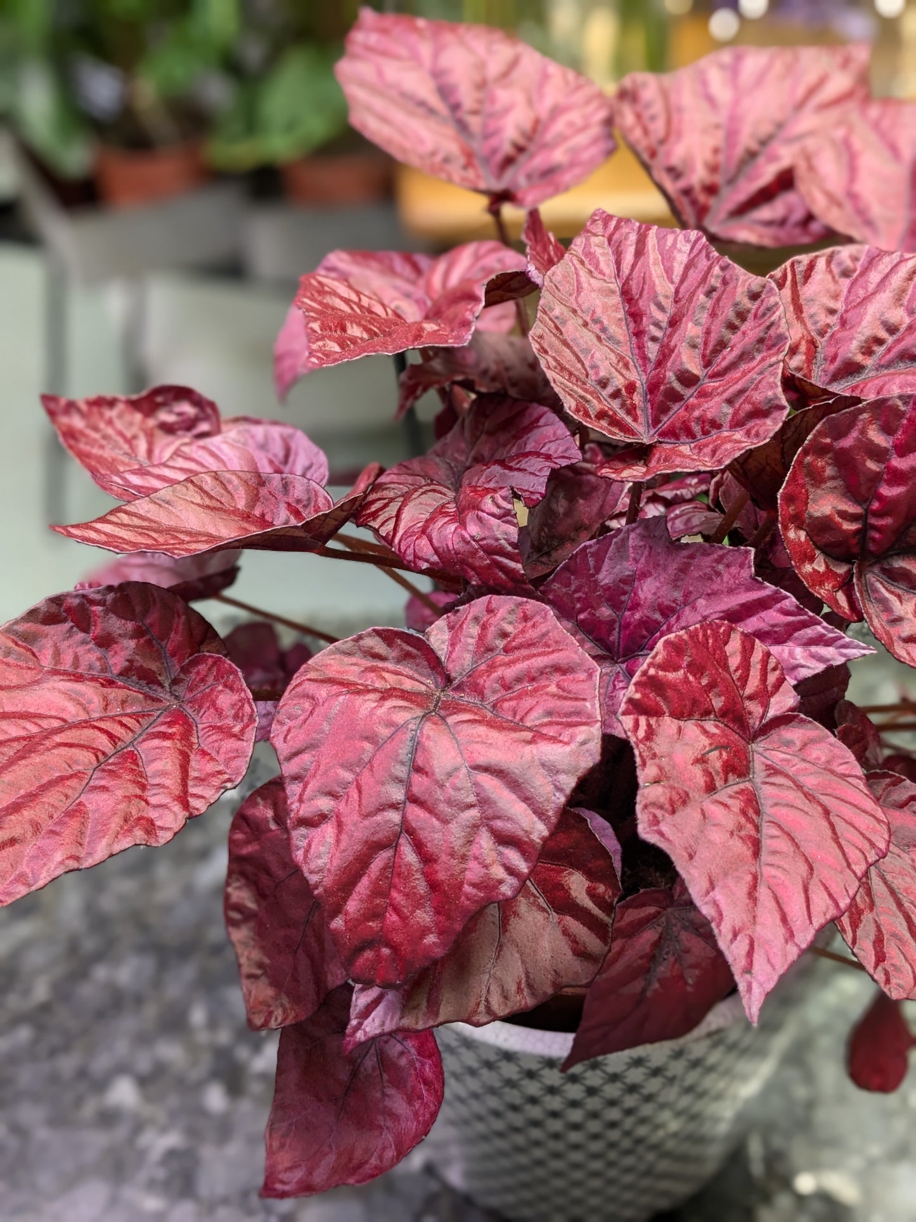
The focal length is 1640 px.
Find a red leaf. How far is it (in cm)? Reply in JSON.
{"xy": [749, 798], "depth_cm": 51.7}
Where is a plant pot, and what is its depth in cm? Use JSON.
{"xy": [338, 179], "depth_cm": 163.4}
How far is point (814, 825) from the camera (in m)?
0.51
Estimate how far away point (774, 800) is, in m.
0.52
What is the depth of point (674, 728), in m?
0.51
